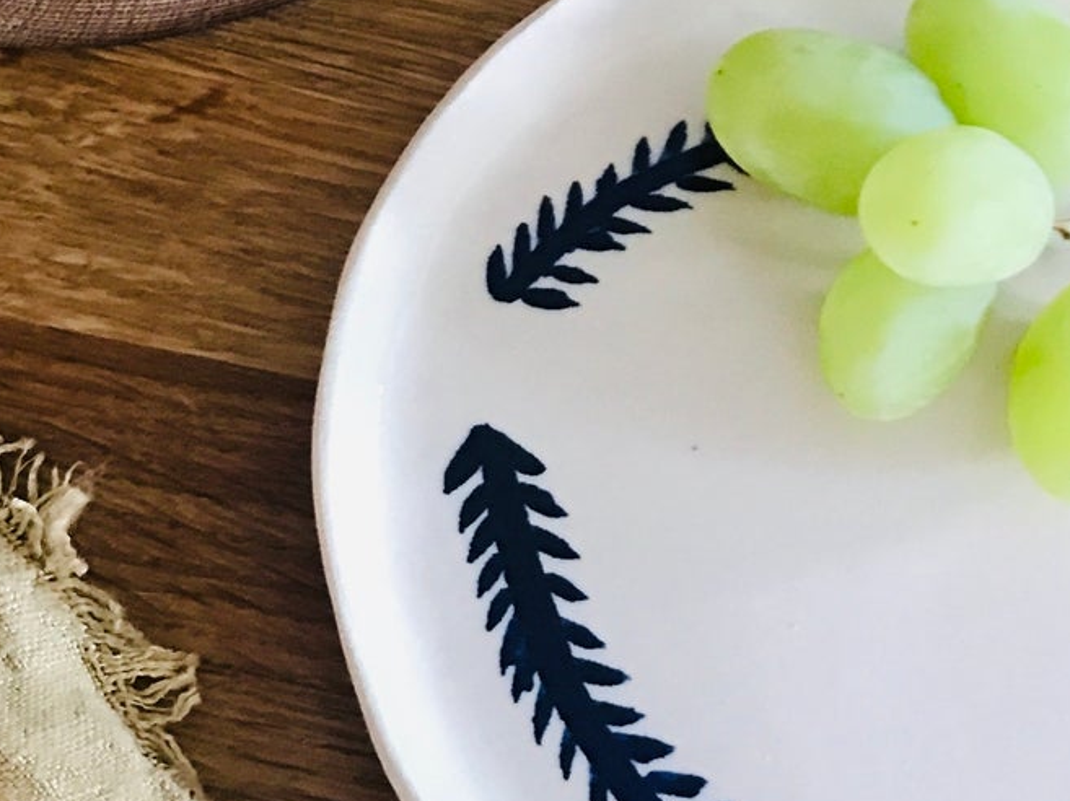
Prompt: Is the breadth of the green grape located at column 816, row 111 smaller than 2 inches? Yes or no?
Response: Yes.

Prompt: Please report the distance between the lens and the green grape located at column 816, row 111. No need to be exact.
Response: 20 inches.

